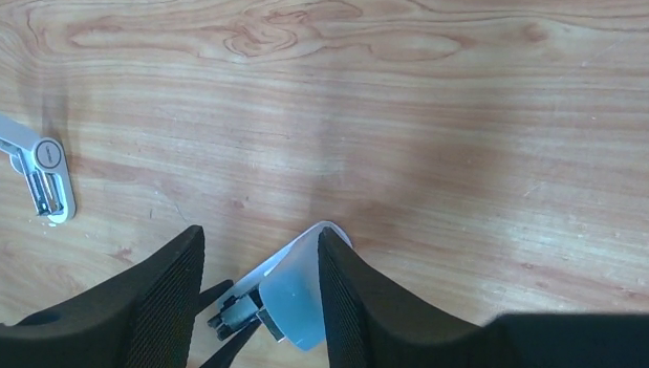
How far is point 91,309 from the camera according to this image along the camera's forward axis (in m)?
0.08

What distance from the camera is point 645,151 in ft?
0.68

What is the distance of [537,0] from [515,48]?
2.2 centimetres

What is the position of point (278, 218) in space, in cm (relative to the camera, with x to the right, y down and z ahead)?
(-2.9, 2.1, 27.4)

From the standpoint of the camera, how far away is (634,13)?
7.81 inches

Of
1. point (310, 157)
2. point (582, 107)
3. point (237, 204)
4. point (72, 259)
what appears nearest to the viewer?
point (582, 107)

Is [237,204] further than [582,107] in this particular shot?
Yes

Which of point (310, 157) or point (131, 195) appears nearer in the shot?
point (310, 157)

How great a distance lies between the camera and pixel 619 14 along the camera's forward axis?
0.657 ft

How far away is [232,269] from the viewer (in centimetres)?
29.3

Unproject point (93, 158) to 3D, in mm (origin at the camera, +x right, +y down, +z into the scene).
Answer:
(-169, -18, 313)

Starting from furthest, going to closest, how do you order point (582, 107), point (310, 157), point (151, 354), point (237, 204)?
point (237, 204) → point (310, 157) → point (582, 107) → point (151, 354)

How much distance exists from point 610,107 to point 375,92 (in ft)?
0.34

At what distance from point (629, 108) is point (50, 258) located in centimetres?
39.7

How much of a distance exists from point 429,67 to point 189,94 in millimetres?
144

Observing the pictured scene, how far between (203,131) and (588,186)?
0.681 ft

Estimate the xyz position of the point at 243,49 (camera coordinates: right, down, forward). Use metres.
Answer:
(-0.047, -0.078, 0.257)

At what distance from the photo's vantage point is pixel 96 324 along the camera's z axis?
0.219 ft

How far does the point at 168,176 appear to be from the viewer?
0.966 ft

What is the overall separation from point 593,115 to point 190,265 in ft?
0.62

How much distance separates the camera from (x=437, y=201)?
0.24 m

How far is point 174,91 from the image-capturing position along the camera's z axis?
0.28 metres

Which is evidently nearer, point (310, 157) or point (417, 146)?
point (417, 146)
